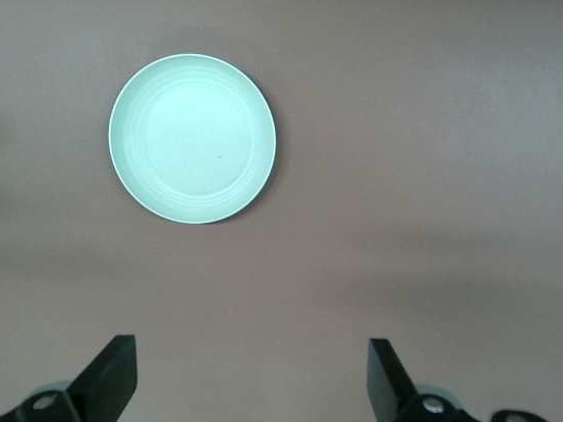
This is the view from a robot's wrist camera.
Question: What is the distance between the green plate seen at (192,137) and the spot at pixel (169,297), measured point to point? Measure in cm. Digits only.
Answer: 24.2

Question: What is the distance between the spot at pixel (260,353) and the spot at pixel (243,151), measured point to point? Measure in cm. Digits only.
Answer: 30.8

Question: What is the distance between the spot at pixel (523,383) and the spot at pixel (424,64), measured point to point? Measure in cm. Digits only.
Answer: 49.9

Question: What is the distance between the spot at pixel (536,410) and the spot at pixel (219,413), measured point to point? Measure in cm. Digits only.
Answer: 48.9

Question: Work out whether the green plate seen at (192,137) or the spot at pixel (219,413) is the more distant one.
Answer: spot at pixel (219,413)

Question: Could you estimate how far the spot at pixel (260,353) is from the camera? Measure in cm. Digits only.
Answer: 60.7

